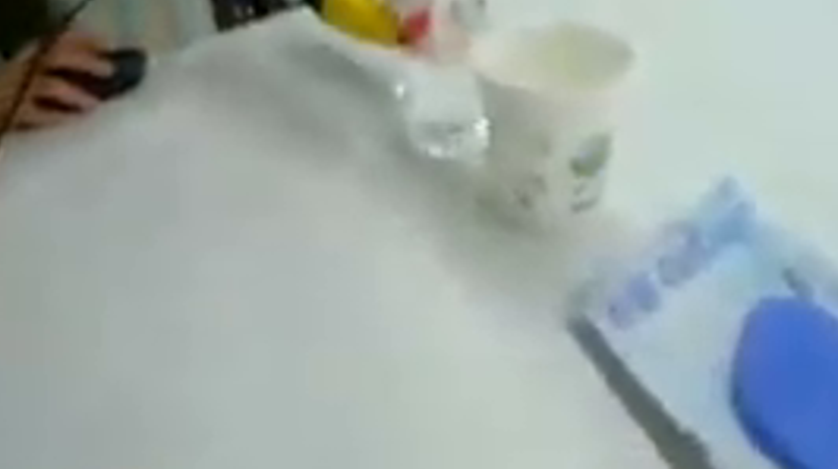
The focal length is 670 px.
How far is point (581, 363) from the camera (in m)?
0.243
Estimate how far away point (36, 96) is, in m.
0.466
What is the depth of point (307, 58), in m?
0.494
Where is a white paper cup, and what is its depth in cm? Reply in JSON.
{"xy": [559, 108], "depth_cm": 25.4}
